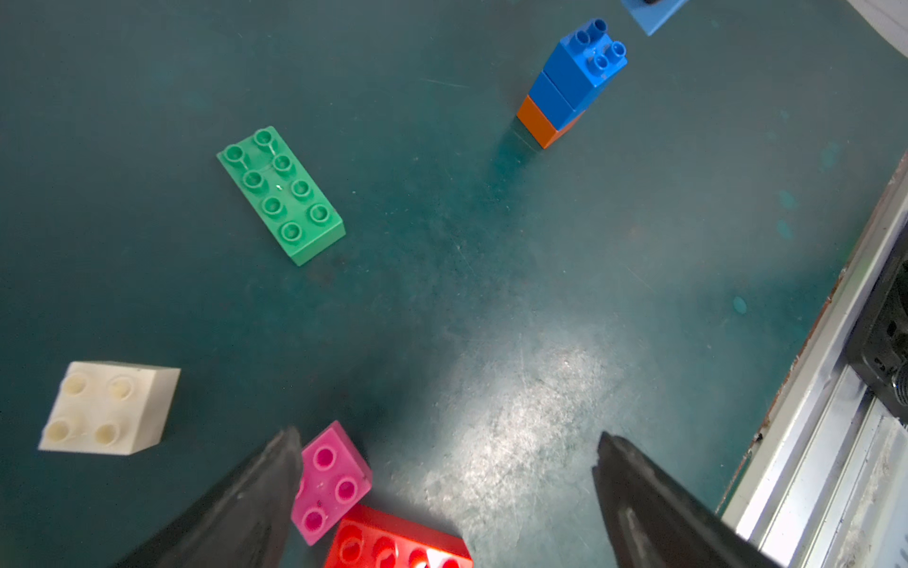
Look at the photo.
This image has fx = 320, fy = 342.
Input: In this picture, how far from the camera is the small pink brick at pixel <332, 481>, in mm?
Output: Approximately 137 mm.
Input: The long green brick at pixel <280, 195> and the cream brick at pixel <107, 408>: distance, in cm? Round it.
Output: Somewhere around 11 cm.
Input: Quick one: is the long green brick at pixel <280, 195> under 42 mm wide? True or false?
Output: True.
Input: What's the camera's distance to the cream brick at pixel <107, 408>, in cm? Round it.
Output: 13 cm, roughly.
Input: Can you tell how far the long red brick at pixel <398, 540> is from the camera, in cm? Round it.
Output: 14 cm or so.
